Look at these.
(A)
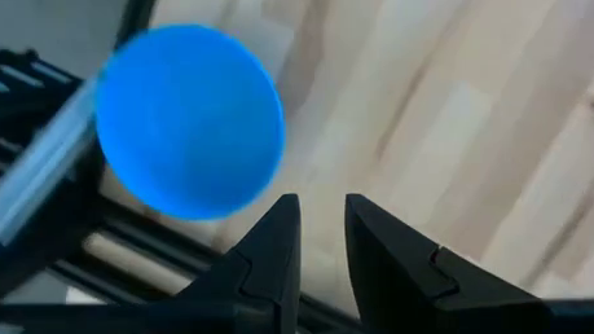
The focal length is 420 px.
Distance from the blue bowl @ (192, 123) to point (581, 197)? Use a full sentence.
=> The segment joining point (581, 197) and the blue bowl @ (192, 123) has a length of 10.1 inches.
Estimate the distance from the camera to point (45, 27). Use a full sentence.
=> Along the camera's viewing axis, point (45, 27) is 11.5 inches out.
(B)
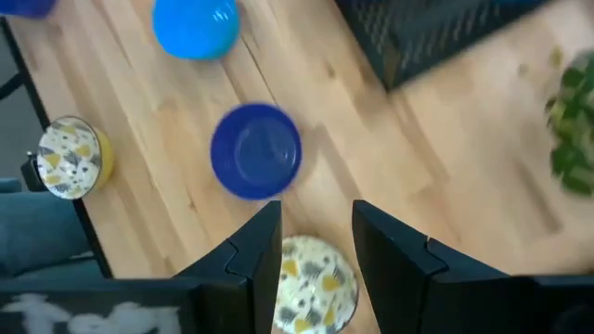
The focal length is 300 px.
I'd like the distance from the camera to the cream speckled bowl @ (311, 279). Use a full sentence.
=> The image puts the cream speckled bowl @ (311, 279) at a depth of 15.1 inches.
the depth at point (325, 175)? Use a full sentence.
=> From the lens, point (325, 175) is about 15.2 inches away.
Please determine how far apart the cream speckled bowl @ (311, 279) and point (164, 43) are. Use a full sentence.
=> The estimated distance from point (164, 43) to the cream speckled bowl @ (311, 279) is 14.3 inches.
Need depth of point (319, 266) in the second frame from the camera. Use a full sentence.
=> The distance between the lens and point (319, 266) in the second frame is 14.9 inches.
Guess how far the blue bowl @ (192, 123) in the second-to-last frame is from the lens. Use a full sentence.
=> Along the camera's viewing axis, the blue bowl @ (192, 123) in the second-to-last frame is 11.0 inches out.
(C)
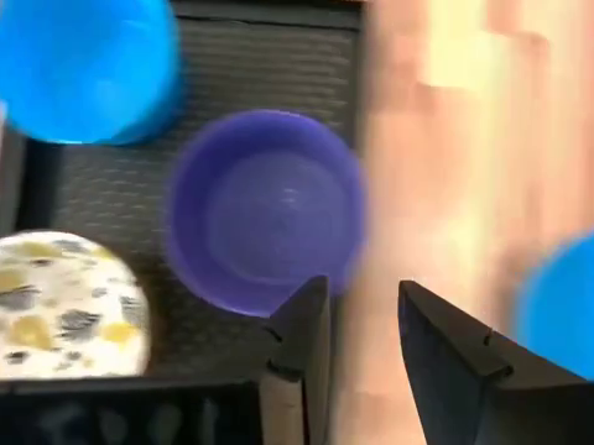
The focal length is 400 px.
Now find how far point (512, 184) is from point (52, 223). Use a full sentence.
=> The Euclidean distance from point (52, 223) to point (512, 184) measures 13.0 inches.
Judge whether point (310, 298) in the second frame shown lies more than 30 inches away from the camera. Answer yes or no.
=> No.
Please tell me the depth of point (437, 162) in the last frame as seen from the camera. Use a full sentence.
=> The distance between the camera and point (437, 162) in the last frame comes out to 10.9 inches.
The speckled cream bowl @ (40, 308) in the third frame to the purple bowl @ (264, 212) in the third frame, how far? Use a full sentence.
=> Taking depth into account, the speckled cream bowl @ (40, 308) in the third frame and the purple bowl @ (264, 212) in the third frame are 6.1 inches apart.
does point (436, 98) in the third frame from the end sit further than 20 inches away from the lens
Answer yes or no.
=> No.
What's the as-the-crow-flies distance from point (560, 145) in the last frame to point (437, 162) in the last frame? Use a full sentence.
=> distance from point (560, 145) in the last frame to point (437, 162) in the last frame is roughly 3.5 inches
